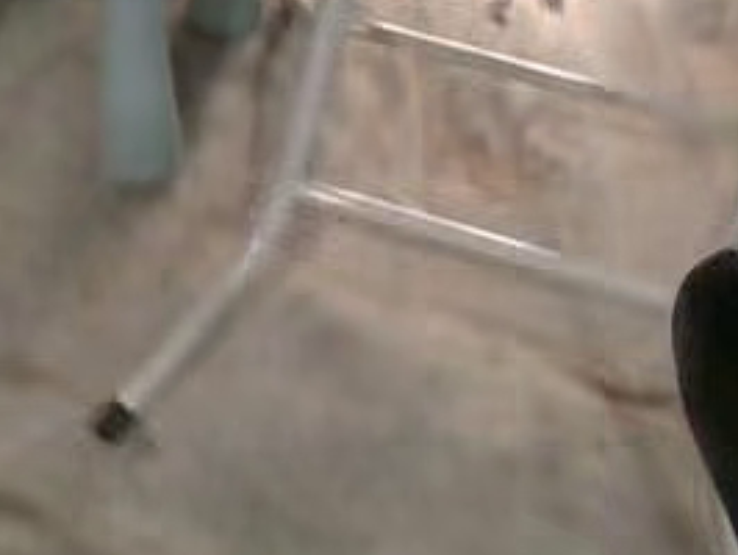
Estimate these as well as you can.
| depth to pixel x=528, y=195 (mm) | 1153 |
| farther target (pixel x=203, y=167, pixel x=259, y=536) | pixel x=203, y=167 |
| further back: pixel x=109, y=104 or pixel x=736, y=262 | pixel x=109, y=104 |
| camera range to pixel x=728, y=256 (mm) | 105 |
